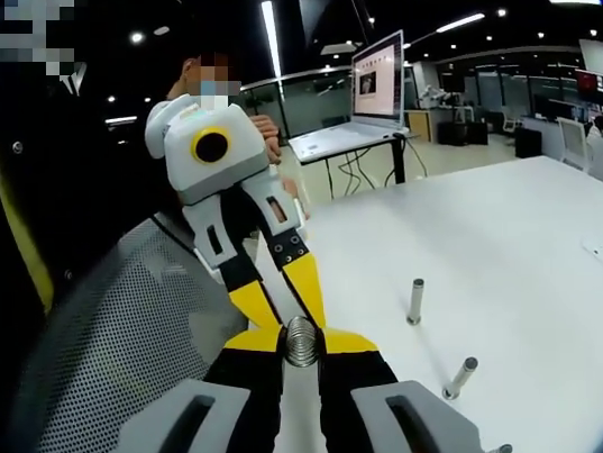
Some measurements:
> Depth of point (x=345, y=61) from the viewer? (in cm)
429.9 cm
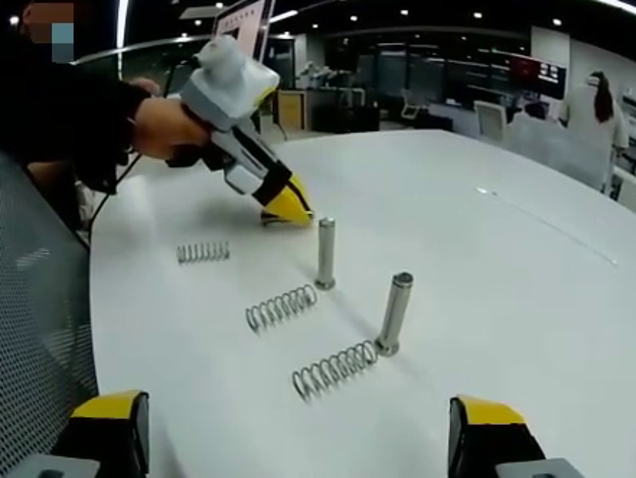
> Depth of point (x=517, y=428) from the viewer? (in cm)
6.5 cm
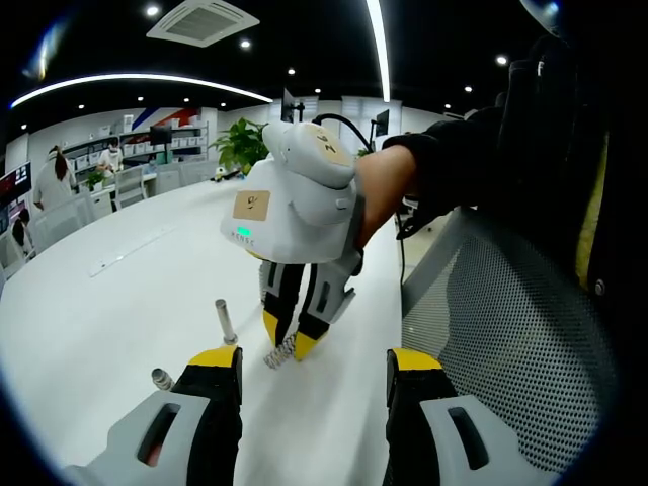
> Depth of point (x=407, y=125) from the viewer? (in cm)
430.2 cm
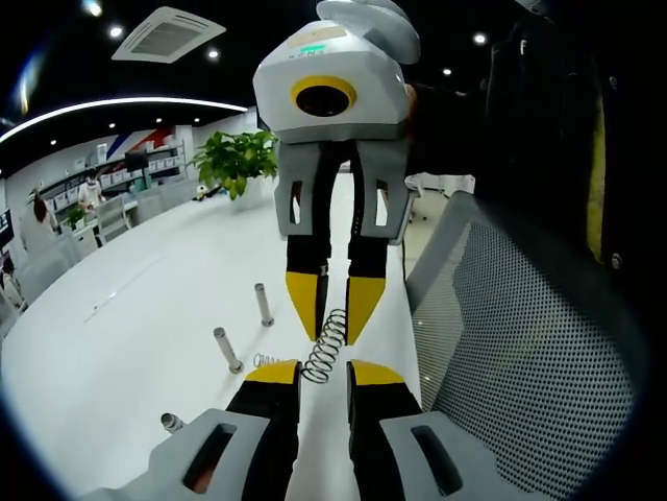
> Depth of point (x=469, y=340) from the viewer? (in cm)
17.8 cm
